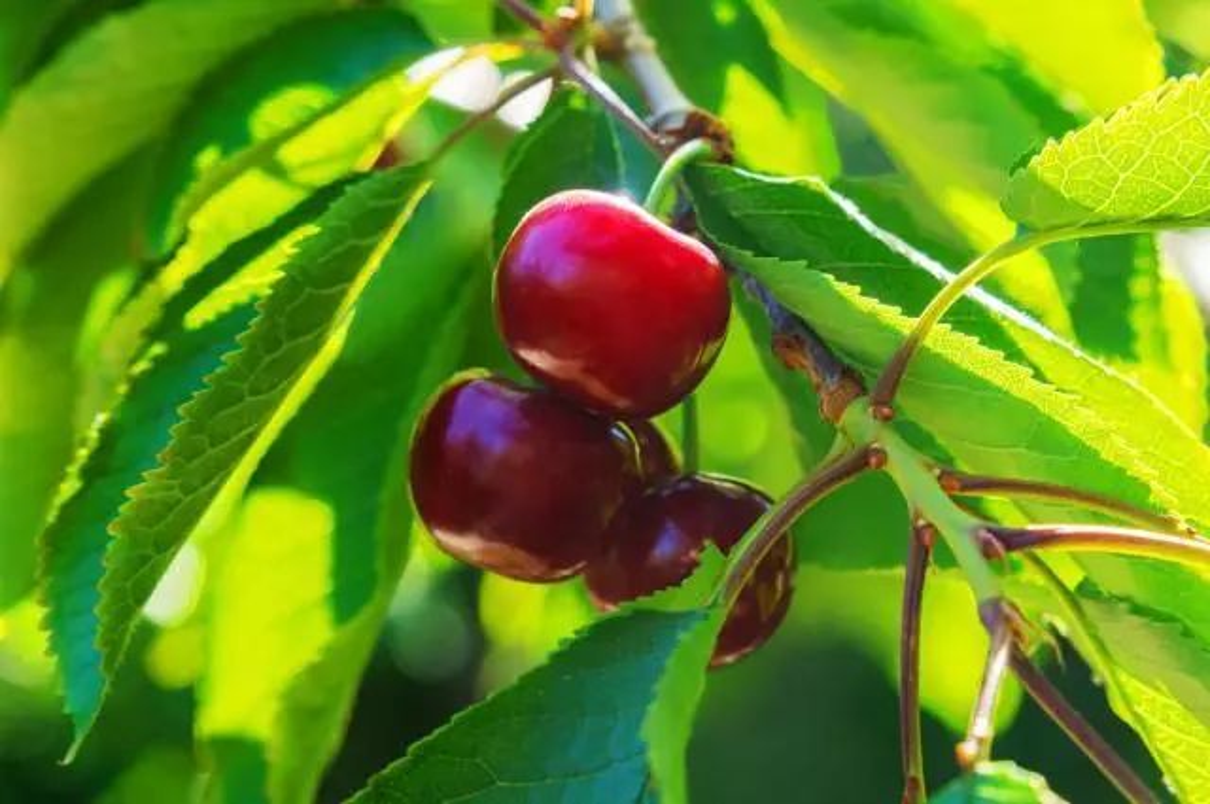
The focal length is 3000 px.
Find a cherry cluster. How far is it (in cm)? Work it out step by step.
Position in the image: (592, 420)
Edges: (566, 193), (615, 606)
Span in pixels = √((615 − 566)² + (606 − 193)²) = 416 px
Actual span ≈ 4.6 cm
Distance = focal length × actual span / span in pixels = 3000 × 4.6 / 416 = 33.2 cm
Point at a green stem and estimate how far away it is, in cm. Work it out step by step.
Position in the image: (925, 496)
Edges: (853, 403), (999, 596)
Span in pixels = √((999 − 853)² + (596 − 403)²) = 242 px
Actual span ≈ 2.3 cm
Distance = focal length × actual span / span in pixels = 3000 × 2.3 / 242 = 28.5 cm
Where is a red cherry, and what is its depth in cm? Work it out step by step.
Position in the image: (609, 303)
Edges: (513, 237), (706, 369)
Span in pixels = √((706 − 513)² + (369 − 237)²) = 234 px
Actual span ≈ 2.4 cm
Distance = focal length × actual span / span in pixels = 3000 × 2.4 / 234 = 30.8 cm
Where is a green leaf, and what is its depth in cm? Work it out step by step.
Position in the image: (208, 436)
Edges: (55, 651), (401, 169)
Span in pixels = √((401 − 55)² + (651 − 169)²) = 593 px
Actual span ≈ 6.3 cm
Distance = focal length × actual span / span in pixels = 3000 × 6.3 / 593 = 31.9 cm
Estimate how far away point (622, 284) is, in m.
0.307
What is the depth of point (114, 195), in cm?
40.5
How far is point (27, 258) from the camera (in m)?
0.404
